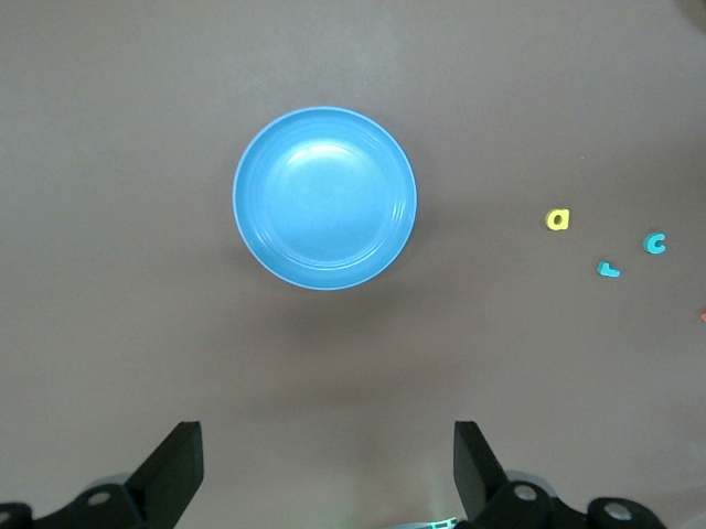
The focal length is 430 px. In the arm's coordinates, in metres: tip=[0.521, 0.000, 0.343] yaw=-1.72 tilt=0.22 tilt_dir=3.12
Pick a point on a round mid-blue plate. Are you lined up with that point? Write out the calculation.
Round mid-blue plate: at (324, 192)
Spot straight below the gripper: (338, 233)
Gap right in the image: about -0.013 m
Gap up in the image: about 0.047 m
Image right, in the arm's axes = (cos(yaw), sin(yaw)) = (cos(-1.72), sin(-1.72)) = (-0.149, -0.989)
Image up, in the arm's axes = (-sin(yaw), cos(yaw)) = (0.989, -0.149)
Move = gap right * image right + gap up * image up = -0.013 * (-0.149, -0.989) + 0.047 * (0.989, -0.149) = (0.048, 0.006) m
Goal = tip + move = (0.521, 0.000) + (0.048, 0.006) = (0.569, 0.006) m
Distance to move = sqrt(0.048^2 + 0.006^2) = 0.048 m
Lined up (within 0.02 m)? 0.048 >= 0.02, so no
